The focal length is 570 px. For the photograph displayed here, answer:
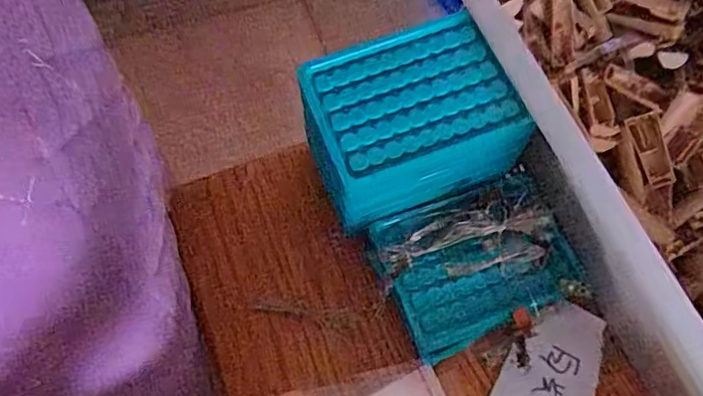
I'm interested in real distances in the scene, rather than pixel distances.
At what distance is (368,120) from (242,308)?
164 mm

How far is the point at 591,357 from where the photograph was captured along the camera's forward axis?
39.4cm

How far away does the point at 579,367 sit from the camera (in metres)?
0.391

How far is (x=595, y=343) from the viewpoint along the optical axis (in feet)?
1.300

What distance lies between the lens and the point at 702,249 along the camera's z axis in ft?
1.236

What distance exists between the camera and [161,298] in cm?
31.5

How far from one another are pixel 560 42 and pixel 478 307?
0.191 m

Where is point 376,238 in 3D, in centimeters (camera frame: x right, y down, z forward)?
(1.8, 2.8, 39.3)

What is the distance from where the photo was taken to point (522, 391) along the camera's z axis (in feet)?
1.246

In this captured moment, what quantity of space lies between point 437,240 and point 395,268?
0.036 metres

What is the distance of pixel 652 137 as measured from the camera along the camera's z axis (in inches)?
15.13

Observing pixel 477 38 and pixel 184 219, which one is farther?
pixel 184 219

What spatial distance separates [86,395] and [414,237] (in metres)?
0.222

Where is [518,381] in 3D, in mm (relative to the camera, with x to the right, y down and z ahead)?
(112, 123, 382)

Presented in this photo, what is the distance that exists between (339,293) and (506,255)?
0.119m

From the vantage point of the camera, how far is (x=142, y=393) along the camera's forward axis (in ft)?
1.053

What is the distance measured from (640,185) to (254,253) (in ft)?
0.892

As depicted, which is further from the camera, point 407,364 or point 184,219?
point 184,219

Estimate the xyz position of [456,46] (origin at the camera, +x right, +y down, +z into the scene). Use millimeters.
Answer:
(70, -101, 379)

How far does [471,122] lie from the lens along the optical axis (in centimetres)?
36.0

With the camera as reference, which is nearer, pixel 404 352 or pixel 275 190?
pixel 404 352
